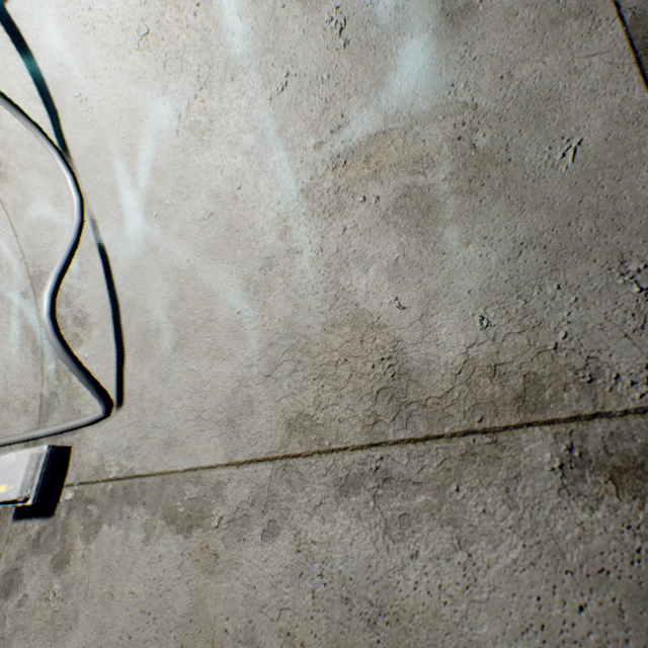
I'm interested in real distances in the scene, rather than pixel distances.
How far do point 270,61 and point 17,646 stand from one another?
2.16m

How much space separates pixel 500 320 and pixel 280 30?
1.18 meters

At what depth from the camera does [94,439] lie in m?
1.37

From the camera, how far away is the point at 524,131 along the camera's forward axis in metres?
0.88

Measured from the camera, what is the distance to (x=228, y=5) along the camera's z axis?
112 cm

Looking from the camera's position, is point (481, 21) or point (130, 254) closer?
point (481, 21)

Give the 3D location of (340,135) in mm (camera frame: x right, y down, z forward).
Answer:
(55, -625, 1072)

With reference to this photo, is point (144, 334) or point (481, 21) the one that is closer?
point (481, 21)

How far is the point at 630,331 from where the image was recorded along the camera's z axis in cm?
71

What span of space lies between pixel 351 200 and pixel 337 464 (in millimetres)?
807

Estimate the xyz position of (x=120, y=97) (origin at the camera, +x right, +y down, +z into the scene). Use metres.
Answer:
(-0.83, -0.93, 1.33)

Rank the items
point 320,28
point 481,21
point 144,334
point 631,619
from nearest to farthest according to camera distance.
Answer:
1. point 631,619
2. point 481,21
3. point 320,28
4. point 144,334

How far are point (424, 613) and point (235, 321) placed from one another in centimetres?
97

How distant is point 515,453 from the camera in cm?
72

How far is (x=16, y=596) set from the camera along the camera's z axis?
3.93 feet

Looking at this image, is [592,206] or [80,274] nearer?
[592,206]

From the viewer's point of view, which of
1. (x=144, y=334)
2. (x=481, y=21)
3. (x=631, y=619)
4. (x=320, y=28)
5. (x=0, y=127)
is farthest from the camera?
(x=0, y=127)

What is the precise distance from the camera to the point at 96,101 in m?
1.36

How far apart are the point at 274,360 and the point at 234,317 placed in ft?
0.82

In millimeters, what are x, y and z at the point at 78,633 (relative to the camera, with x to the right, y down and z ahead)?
(-766, 965, 1011)

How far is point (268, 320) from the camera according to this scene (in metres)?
1.13

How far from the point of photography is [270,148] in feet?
3.82

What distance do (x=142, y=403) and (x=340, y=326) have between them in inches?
35.3
